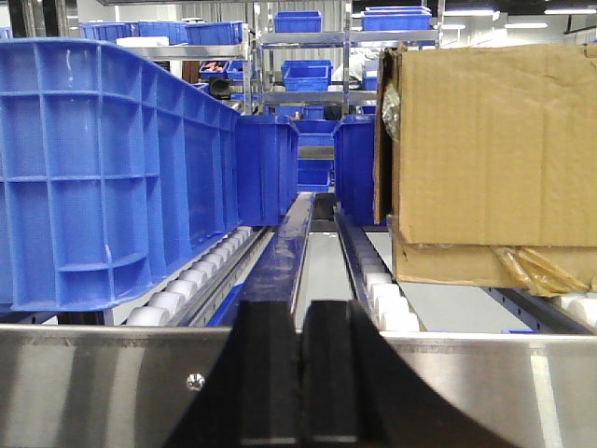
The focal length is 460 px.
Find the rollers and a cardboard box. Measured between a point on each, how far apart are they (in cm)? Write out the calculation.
Rollers: pixel (382, 299), depth ≈ 35.0 cm
Cardboard box: pixel (485, 149), depth ≈ 35.6 cm
Offset across the image ≈ 14.0 cm
Depth offset = 35.6 - 35.0 = 0.6 cm
Straight-line distance = √(offset across the image² + depth offset²) = √(14.0² + 0.6²) = 14.0 cm
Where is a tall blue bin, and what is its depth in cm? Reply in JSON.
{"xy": [112, 177], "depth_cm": 28.1}
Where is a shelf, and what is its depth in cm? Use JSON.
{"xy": [103, 383], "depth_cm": 23.9}
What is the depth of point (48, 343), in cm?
23.6
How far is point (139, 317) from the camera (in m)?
0.325
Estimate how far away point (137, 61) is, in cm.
29.9
